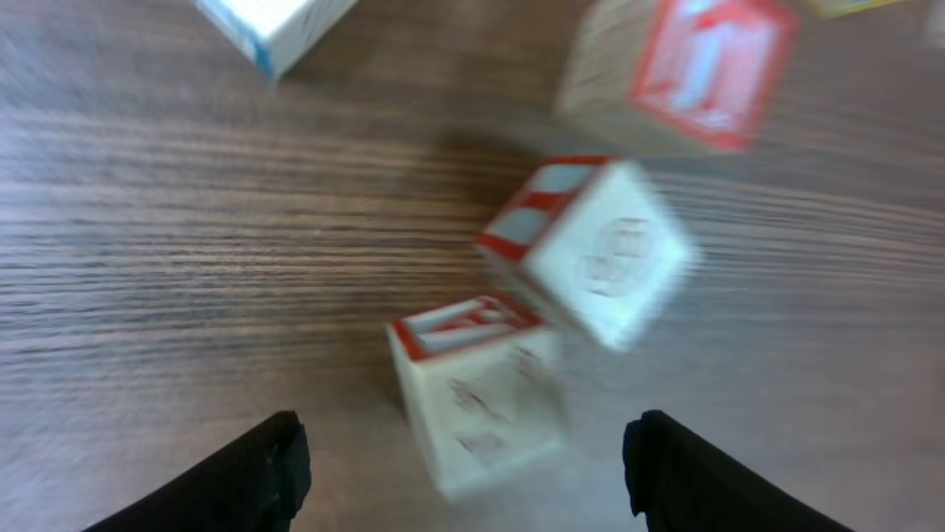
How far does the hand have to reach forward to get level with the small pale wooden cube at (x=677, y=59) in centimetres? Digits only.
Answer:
3.6
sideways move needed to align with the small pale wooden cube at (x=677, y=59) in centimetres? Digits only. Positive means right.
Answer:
+4.2
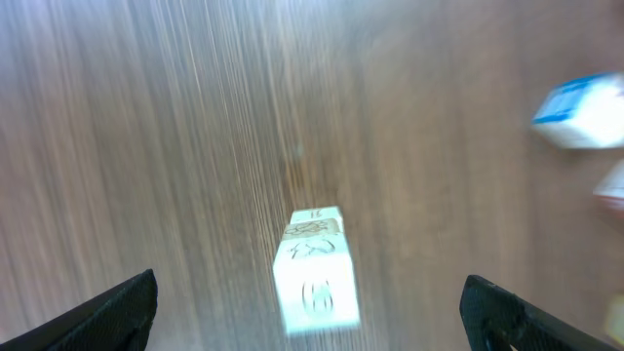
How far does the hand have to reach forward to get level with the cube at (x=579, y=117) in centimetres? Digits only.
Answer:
10.7
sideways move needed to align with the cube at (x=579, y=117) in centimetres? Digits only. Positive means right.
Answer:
+15.5
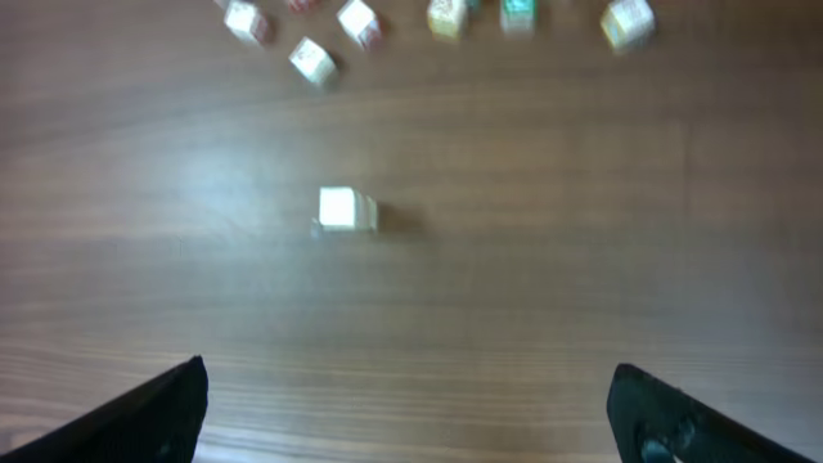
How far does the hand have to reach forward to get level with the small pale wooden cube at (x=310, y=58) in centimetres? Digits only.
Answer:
40.7
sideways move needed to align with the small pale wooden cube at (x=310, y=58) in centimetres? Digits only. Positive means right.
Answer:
-10.6
